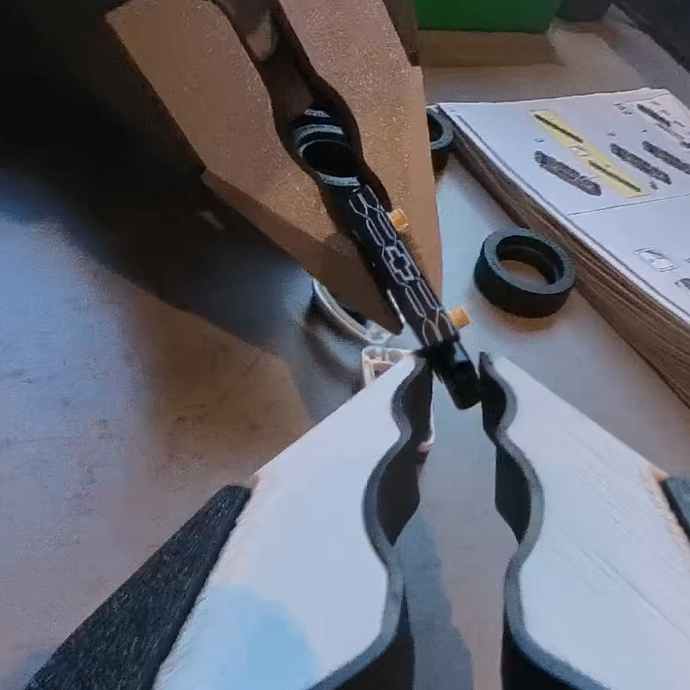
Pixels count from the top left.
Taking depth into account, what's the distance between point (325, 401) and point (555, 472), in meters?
In the real scene, point (325, 401) and point (555, 472) are separated by 0.132 m, point to point.

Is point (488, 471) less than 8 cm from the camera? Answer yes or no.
no

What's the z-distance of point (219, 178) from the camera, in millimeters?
Point (219, 178) sits 175 mm from the camera.

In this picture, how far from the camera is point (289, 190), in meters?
From the viewpoint of this photo, point (289, 190) is 0.174 m away.

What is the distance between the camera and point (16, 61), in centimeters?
Point (16, 61) lies at roughly 26.5 cm from the camera.

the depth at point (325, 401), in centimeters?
The depth of point (325, 401) is 21.8 cm.

